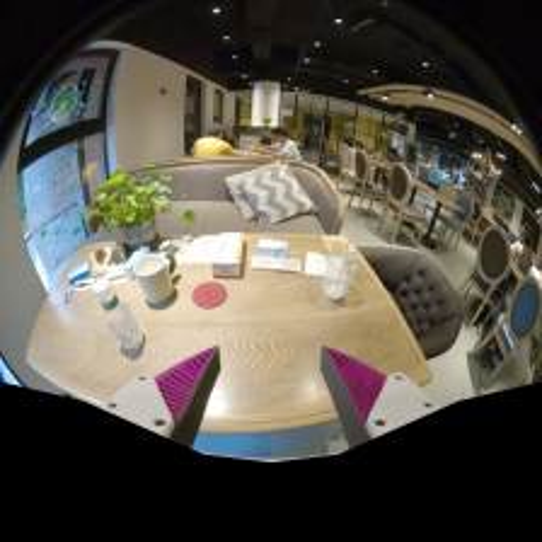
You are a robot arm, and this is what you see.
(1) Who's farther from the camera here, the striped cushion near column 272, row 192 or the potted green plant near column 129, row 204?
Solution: The striped cushion is farther.
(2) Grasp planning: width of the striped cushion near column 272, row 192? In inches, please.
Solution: My estimate is 18.7 in.
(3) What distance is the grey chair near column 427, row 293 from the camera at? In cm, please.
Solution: The grey chair near column 427, row 293 sits about 73.9 cm away.
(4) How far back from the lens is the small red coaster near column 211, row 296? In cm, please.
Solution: Around 50.4 cm.
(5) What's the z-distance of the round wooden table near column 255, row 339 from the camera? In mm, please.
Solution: 417 mm or so.
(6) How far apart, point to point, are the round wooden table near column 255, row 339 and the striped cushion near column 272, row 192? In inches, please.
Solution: It's about 42.7 in.
